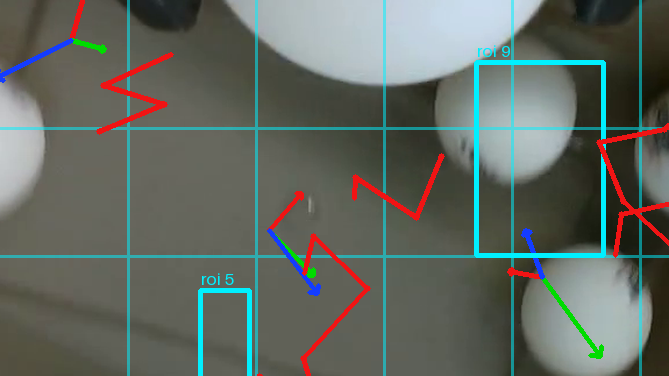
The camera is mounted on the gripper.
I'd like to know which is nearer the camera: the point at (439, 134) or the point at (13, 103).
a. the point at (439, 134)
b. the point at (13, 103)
b
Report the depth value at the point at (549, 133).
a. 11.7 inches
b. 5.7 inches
a
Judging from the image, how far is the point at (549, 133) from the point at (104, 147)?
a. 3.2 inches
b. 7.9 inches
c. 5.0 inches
c
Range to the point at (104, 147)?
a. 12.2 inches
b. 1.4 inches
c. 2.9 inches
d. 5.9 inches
a
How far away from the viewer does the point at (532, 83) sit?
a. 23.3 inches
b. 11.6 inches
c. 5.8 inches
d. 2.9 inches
b
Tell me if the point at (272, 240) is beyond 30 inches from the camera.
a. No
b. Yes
a
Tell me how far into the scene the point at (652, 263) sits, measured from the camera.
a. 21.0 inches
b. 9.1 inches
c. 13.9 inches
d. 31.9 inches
c
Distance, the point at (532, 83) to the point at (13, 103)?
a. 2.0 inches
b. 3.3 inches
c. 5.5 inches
c
